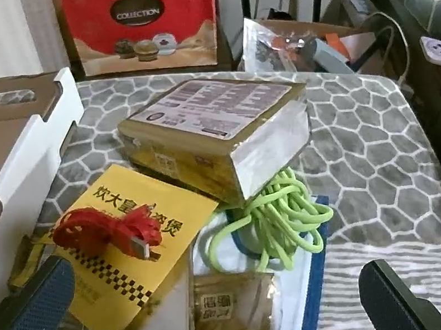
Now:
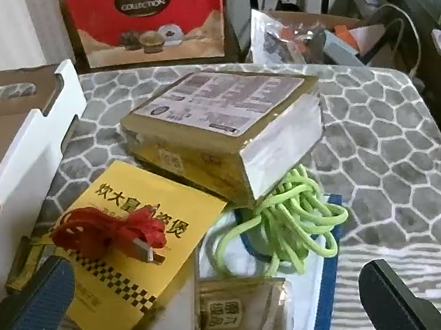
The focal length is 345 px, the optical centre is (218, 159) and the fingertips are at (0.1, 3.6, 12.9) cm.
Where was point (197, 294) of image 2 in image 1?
[191, 288]
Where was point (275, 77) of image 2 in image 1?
[265, 84]
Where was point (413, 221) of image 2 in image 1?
[398, 220]
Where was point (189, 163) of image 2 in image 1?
[183, 166]
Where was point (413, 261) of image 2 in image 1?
[399, 258]
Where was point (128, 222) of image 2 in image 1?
[126, 221]
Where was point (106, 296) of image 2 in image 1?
[105, 291]
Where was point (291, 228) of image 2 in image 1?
[280, 227]
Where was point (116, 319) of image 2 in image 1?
[114, 313]
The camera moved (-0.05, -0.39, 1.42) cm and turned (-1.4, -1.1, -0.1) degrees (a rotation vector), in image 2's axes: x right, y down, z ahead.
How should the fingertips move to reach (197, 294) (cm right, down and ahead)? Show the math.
Match in image 1: (191, 288)
Lens distortion: small
Corrected for the turn = (191, 288) rotated by (1.4, 1.1, 0.1) degrees = (198, 278)
Shift in y = 278 − 294 = -16 px
Pixels from centre = 278 − 159 = 119 px
Depth = (focal length × move down − pixels from centre × move ahead) / shift = (345 × (-0.39) − 119 × 1.42) / (-16) = (-134.55 − 168.98) / (-16) = -303.53 / (-16) = 19.0 cm
Right of the camera ≈ -1.2 cm
Down from the camera ≈ 7.8 cm
Offset = (right, down, depth) − fingertips = (-1.2, 7.8, 19.0) − (0.1, 3.6, 12.9) = (-1.3, 4.2, 6.1) cm
If I closed now, would that point be between the fingertips? no
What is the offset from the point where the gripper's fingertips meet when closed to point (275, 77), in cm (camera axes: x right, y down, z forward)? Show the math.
Match in image 1: (265, 84)
Lens distortion: small
Corrected for the turn = (265, 84) rotated by (1.4, 1.1, 0.1) degrees = (272, 75)
Shift in x = 272 − 275 = -3 px, too small to triangulate
Depth ≈ 25.0 cm
Right of the camera ≈ 4.3 cm
Down from the camera ≈ -6.2 cm
Offset = (right, down, depth) − fingertips = (4.3, -6.2, 25.0) − (0.1, 3.6, 12.9) = (4.2, -9.8, 12.1) cm
If I closed now, would that point be between the fingertips? no
